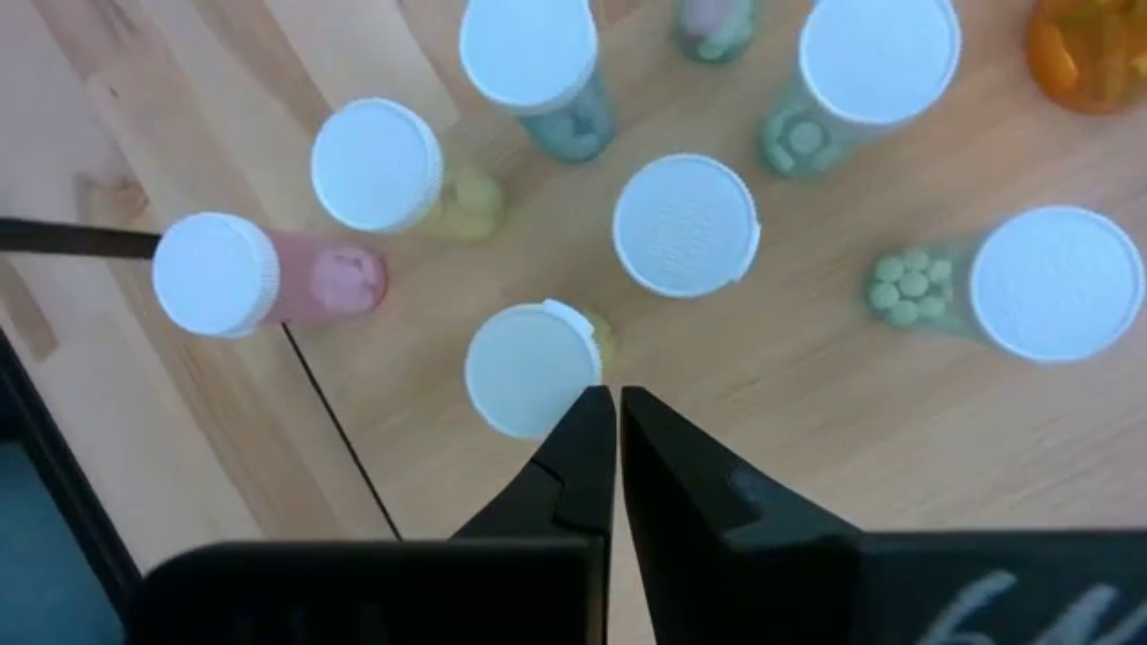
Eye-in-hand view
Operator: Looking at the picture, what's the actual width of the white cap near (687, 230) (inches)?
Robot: Just about 1.0 in.
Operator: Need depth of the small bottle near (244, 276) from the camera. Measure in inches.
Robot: Maybe 5.0 in.
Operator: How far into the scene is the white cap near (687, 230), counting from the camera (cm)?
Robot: It's roughly 10.9 cm from the lens.
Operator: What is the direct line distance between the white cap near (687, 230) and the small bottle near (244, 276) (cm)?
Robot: Close to 9.4 cm.
